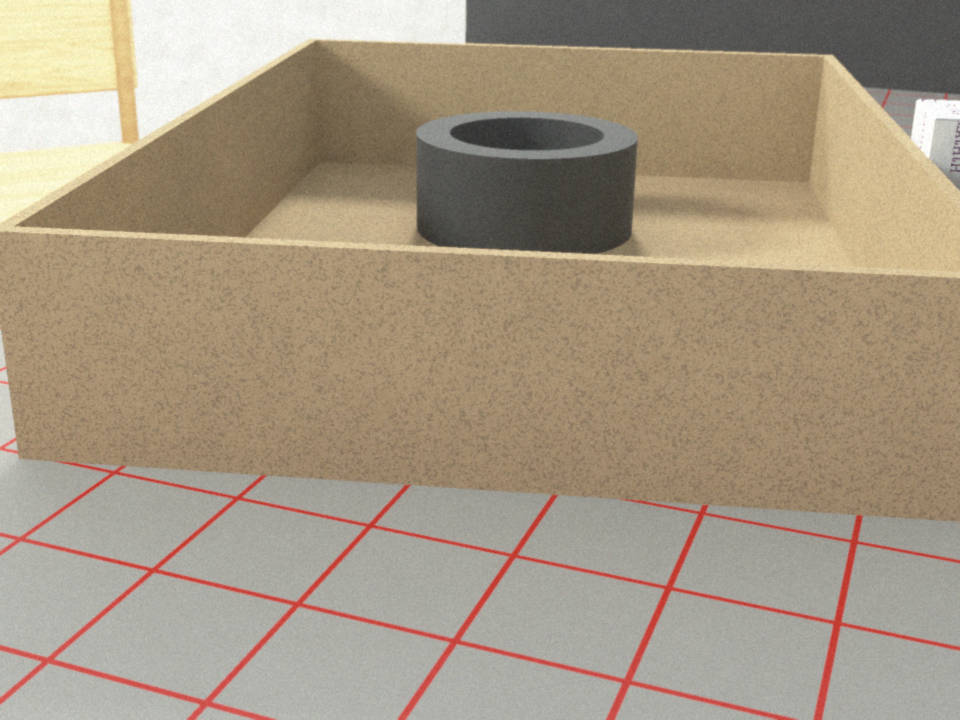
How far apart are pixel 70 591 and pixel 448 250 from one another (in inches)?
5.42

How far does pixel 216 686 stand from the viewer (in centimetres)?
29.6

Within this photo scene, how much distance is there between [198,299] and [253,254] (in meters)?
0.023

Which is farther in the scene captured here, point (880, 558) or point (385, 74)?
point (385, 74)

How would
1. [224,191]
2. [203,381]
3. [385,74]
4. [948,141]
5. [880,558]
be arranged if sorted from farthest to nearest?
[385,74], [224,191], [948,141], [203,381], [880,558]

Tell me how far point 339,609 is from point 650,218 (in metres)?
0.382

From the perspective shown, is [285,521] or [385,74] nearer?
[285,521]

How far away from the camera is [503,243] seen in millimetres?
588

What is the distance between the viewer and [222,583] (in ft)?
1.103

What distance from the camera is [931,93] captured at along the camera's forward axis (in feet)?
3.361

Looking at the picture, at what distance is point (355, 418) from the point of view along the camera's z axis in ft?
1.256

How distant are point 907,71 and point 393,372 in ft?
2.589

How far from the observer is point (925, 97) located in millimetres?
1008

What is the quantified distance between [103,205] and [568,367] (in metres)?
0.183

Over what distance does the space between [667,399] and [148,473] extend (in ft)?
0.529

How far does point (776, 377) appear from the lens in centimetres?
36.3

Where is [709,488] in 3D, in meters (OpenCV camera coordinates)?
(0.068, 0.038, 0.378)

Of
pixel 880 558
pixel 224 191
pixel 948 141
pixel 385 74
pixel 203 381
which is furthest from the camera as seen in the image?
pixel 385 74

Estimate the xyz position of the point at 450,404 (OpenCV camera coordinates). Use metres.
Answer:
(-0.009, 0.013, 0.377)

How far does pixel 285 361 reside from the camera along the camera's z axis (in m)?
0.378

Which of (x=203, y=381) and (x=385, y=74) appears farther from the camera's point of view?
(x=385, y=74)

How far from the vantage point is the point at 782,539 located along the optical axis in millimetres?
362

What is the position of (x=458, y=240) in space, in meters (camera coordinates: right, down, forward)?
(-0.010, -0.056, 0.598)
